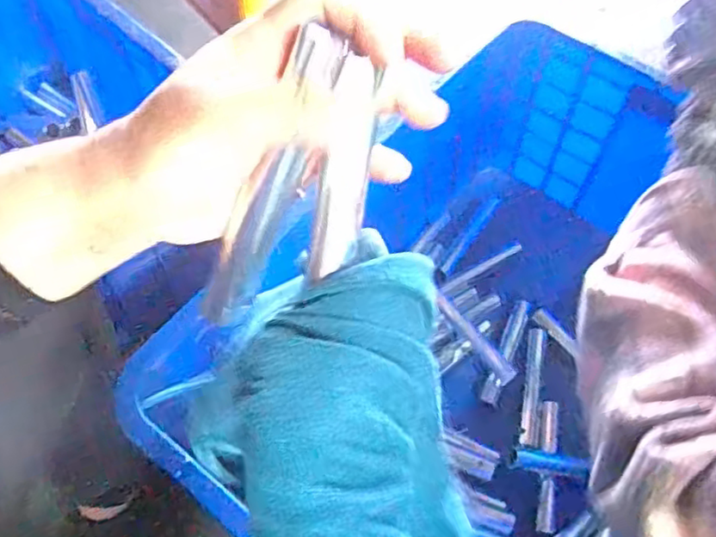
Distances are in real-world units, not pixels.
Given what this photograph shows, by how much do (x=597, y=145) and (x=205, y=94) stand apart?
0.665 metres

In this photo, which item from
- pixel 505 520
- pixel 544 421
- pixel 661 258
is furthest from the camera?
pixel 544 421

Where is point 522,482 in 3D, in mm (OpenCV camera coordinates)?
(168, 218, 661)

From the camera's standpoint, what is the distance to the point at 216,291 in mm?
299

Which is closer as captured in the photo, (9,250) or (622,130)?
(9,250)

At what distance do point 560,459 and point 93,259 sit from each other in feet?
1.790

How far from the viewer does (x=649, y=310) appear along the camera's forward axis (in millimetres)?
391

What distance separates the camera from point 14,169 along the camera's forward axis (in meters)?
0.253

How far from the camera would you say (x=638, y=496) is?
337mm

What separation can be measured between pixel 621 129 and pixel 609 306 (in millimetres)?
414

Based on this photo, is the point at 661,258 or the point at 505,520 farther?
the point at 505,520

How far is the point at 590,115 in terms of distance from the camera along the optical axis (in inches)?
30.19

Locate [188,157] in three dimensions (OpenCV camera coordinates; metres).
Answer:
(-0.063, -0.041, 0.242)

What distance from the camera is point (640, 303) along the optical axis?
15.61 inches

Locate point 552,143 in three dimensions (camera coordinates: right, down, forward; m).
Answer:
(0.250, -0.161, 0.833)

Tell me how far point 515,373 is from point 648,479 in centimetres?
39.4

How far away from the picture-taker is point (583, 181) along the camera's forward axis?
84.3 centimetres

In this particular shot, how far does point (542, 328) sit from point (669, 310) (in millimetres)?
389

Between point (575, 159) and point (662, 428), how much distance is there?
0.550 metres

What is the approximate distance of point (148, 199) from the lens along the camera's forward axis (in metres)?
0.252

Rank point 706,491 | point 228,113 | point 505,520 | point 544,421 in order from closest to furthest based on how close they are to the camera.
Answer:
point 228,113
point 706,491
point 505,520
point 544,421

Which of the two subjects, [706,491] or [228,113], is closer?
[228,113]

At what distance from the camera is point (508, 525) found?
0.643 meters
